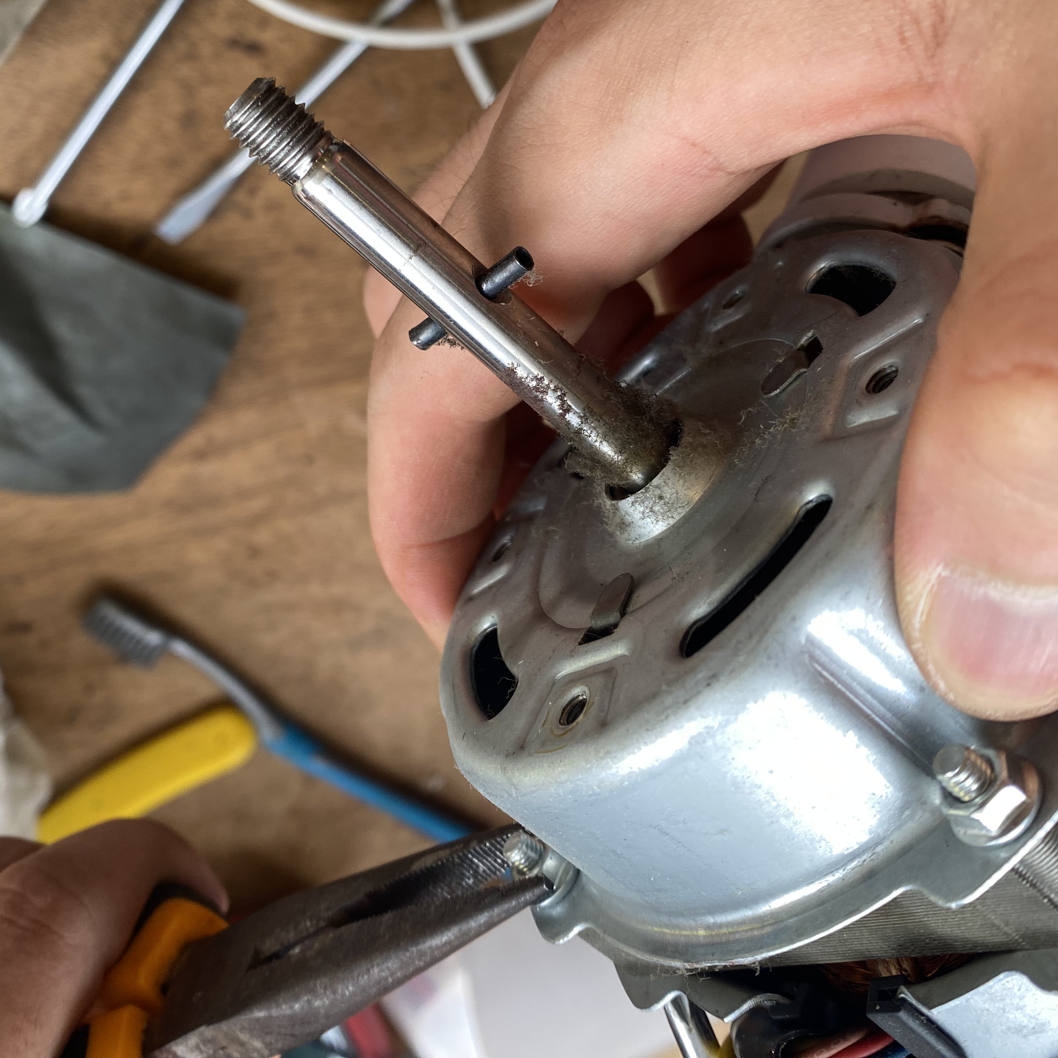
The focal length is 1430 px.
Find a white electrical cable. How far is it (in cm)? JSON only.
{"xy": [328, 22], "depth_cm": 26.6}
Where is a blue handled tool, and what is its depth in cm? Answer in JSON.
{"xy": [262, 717], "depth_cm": 29.8}
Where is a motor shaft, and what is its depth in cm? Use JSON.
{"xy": [456, 288], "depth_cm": 16.6}
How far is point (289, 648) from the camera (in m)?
0.303
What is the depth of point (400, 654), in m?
0.307
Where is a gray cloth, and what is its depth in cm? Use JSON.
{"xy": [2, 330], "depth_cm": 28.4}
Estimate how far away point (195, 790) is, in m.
0.305
